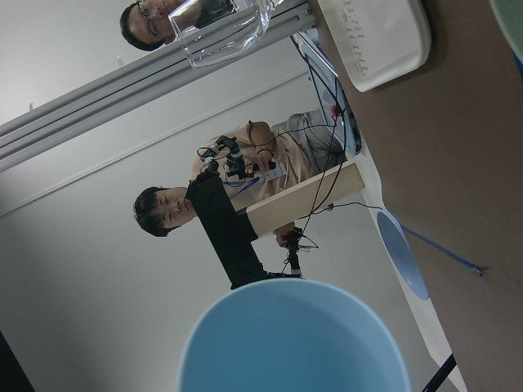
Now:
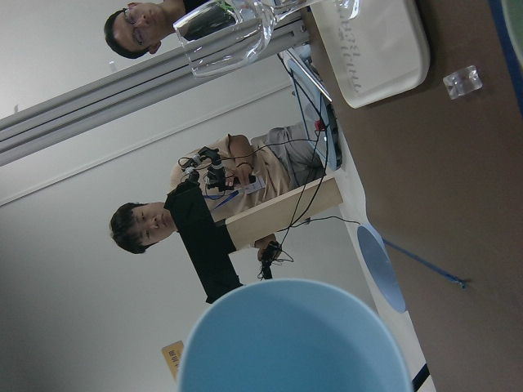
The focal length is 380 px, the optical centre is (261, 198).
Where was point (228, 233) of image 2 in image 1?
[249, 221]
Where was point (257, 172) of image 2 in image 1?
[277, 159]
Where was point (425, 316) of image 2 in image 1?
[444, 304]
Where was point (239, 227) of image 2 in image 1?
[260, 215]
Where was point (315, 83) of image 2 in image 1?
[329, 67]
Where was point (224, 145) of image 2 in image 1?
[245, 132]
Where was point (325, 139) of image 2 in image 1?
[343, 124]
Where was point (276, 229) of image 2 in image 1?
[297, 216]
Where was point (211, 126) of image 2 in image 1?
[232, 114]
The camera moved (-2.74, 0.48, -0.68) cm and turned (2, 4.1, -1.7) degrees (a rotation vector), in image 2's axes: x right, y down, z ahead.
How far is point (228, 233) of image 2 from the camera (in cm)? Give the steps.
Match in image 1: (249, 221)
Lens distortion: small
Corrected for the turn = (249, 221) rotated by (-2, -4.1, 1.7) degrees = (221, 234)
Disparity in x = 221 - 228 = -7 px, too small to triangulate
Estimated depth: about 125.4 cm
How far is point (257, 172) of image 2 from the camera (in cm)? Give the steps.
Match in image 1: (277, 159)
Lens distortion: small
Corrected for the turn = (277, 159) rotated by (-2, -4.1, 1.7) degrees = (251, 172)
Disparity in x = 251 - 257 = -6 px, too small to triangulate
Estimated depth: about 160.2 cm
